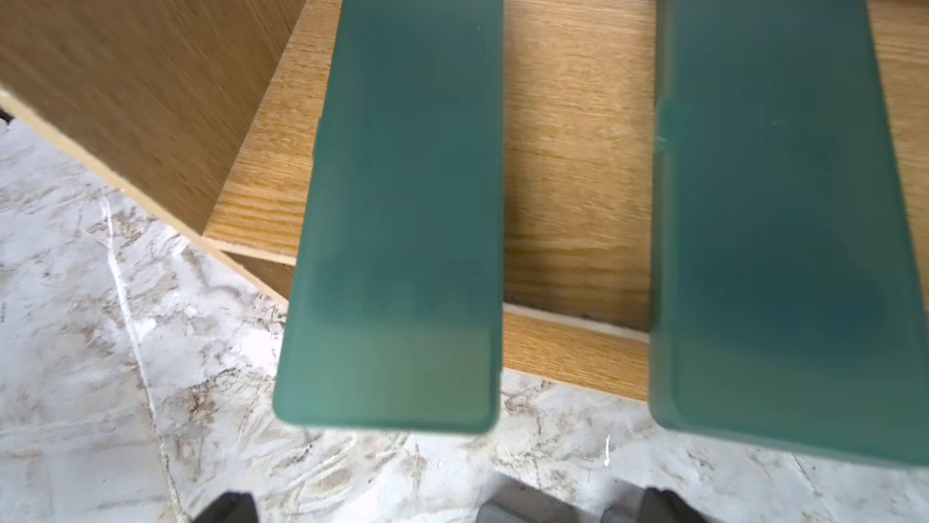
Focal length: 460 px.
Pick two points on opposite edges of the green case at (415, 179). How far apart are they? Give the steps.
Real span ≈ 6.8 cm
Opposite edges: (312, 175), (502, 183)
Apparent span = √((502 - 312)² + (183 - 175)²) = 190 px
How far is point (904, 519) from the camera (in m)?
0.273
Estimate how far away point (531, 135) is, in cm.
19.2
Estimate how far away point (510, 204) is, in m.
0.182
